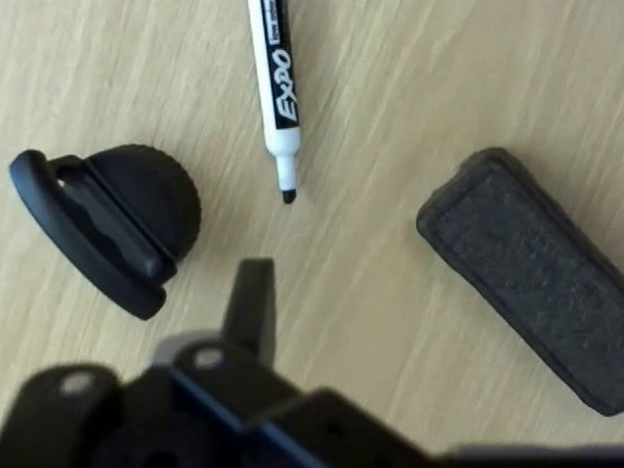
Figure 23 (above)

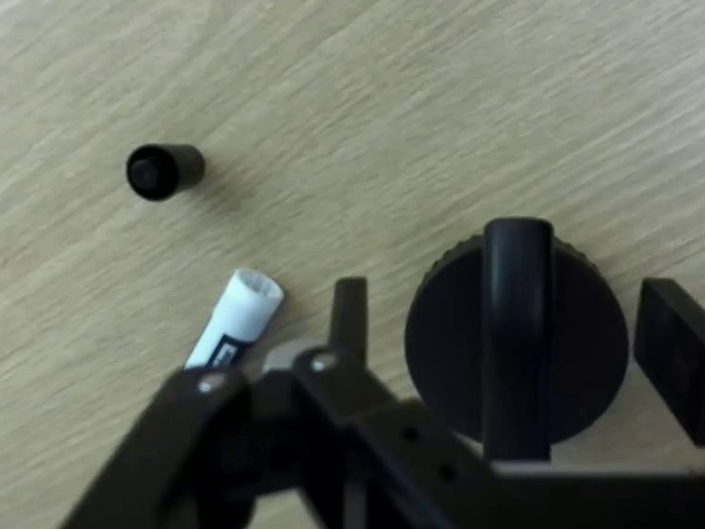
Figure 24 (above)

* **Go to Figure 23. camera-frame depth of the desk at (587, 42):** 13 inches
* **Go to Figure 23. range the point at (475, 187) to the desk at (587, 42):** 3 inches
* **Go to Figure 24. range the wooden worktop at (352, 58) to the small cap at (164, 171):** 3 inches
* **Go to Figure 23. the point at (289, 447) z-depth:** 4 inches
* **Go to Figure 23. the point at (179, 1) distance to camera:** 14 inches
